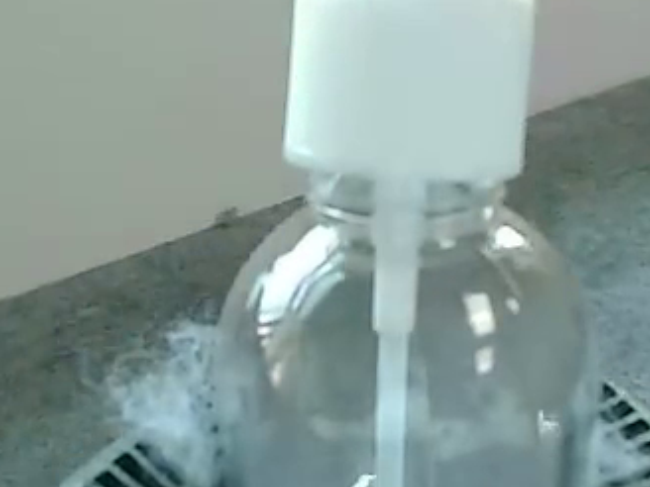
Q1. How far off is the bottle @ 401,387 from whoever took this picture in cm? Use a full sentence.
A1. The estimated depth of the bottle @ 401,387 from the camera is 9.6 centimetres.

Q2. From this vantage point, how far off is the surface at 385,303 in cm? Use a full sentence.
A2. The picture puts the surface at 385,303 at a depth of 9.5 centimetres.

Q3. If you measured straight from the bottle @ 401,387 to the surface at 423,212 with a ruler, what would you get in cm? Use a full sentence.
A3. In the real scene, the bottle @ 401,387 and the surface at 423,212 are separated by 1.9 centimetres, point to point.

Q4. Is the surface at 131,276 or the surface at 423,212 the nearer one? Use a full sentence.
A4. Of the surface at 131,276 and the surface at 423,212, the lower depth value goes to the surface at 423,212.

Q5. Find the distance between the surface at 385,303 and the surface at 216,474. Report lengths in cm. Use a full sentence.
A5. As the crow flies, the surface at 385,303 to the surface at 216,474 is 3.3 centimetres.

